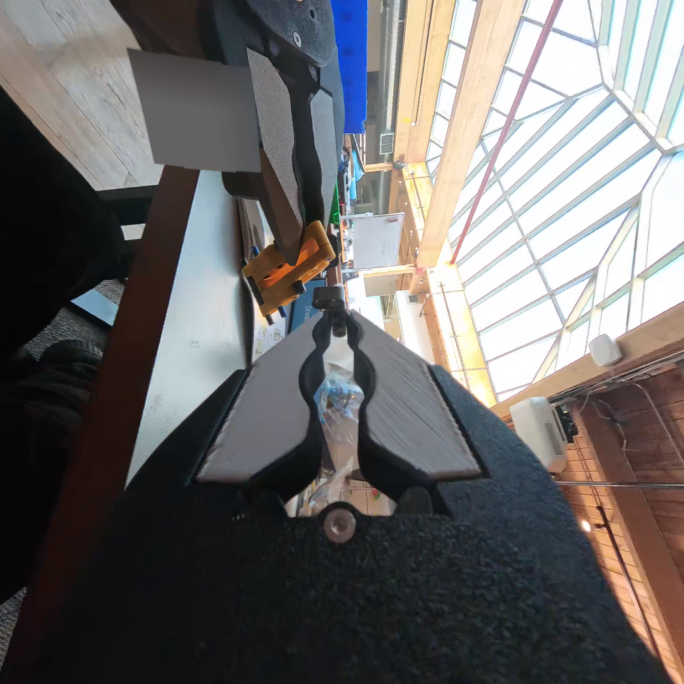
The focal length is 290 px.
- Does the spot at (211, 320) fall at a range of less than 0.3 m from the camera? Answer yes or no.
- Yes.
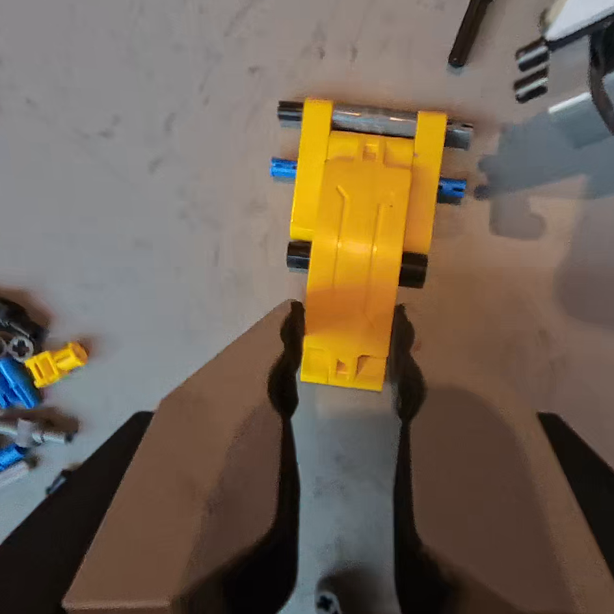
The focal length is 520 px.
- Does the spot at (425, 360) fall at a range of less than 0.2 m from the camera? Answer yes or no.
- Yes.
